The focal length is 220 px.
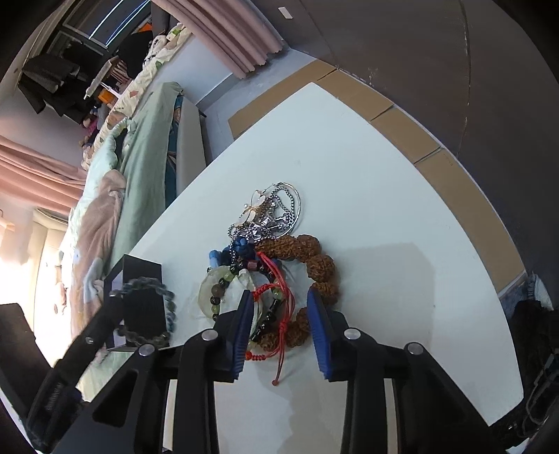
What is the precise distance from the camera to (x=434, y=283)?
0.337ft

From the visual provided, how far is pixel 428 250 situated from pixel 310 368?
4.43 inches

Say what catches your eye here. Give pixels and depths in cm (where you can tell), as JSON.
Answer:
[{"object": "brown seed bracelet", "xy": [314, 262]}, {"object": "box", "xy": [140, 269], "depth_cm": 23.6}, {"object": "red cord bracelet", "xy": [276, 297]}, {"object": "bead bracelet", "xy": [150, 311]}]

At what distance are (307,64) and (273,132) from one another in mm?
1207

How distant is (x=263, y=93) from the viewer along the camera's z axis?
1071 millimetres

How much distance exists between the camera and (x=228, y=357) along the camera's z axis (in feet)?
0.23

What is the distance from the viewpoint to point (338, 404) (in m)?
0.11

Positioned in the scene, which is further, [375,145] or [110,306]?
[375,145]

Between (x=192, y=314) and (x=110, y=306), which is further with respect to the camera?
(x=192, y=314)

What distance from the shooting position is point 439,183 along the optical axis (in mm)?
478

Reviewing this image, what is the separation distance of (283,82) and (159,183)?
95.0 cm

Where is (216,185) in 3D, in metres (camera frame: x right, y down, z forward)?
(-0.077, -0.065, 0.246)

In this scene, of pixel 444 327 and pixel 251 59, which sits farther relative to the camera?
pixel 251 59

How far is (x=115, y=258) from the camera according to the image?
415mm

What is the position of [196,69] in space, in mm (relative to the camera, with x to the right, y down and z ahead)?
(-610, -1251, 1116)

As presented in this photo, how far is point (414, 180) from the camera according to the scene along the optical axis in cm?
12.4

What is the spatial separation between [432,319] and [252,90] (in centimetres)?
150.6

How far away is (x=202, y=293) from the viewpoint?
0.510ft
